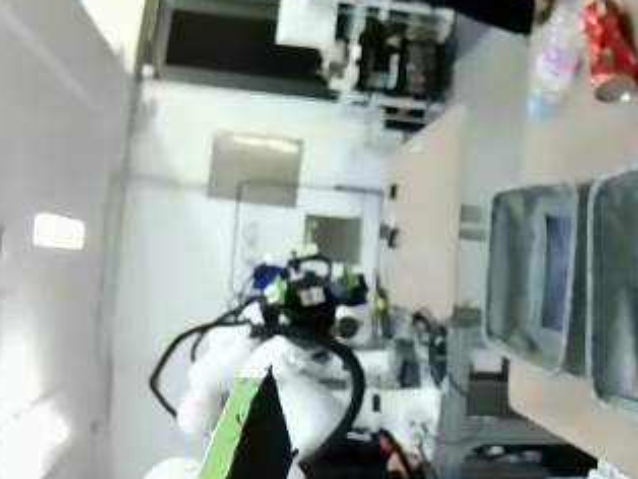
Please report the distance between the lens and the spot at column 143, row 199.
5.601m
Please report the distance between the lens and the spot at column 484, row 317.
1.028m
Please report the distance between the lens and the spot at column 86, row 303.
4.824m
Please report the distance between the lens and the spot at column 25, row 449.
3.691m
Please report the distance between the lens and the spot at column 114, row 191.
5.466m
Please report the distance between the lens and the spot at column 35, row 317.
3.896m
